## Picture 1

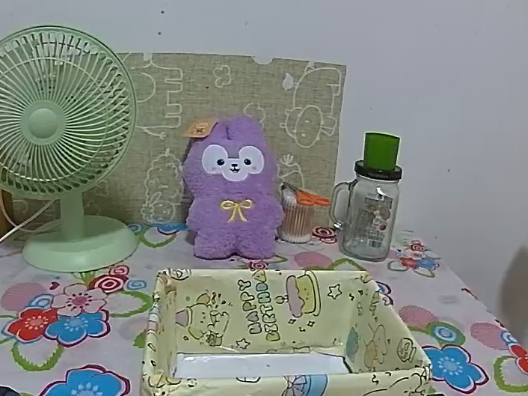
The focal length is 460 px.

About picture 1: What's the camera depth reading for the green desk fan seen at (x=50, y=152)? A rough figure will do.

Close to 0.50 m.

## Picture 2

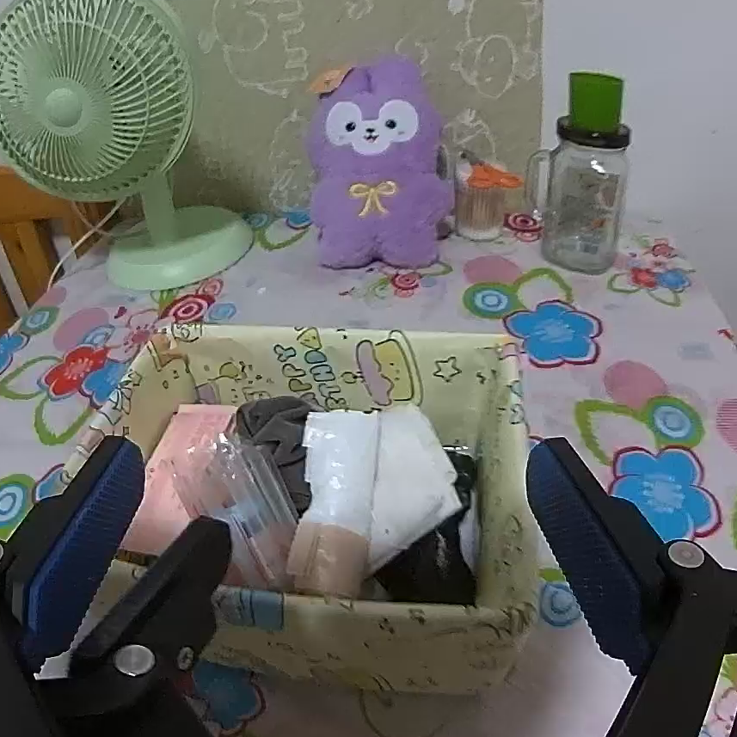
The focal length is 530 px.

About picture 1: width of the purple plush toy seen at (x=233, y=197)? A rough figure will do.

Probably around 0.13 m.

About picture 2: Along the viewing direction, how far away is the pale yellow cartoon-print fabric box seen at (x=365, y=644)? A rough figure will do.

Its depth is about 0.15 m.

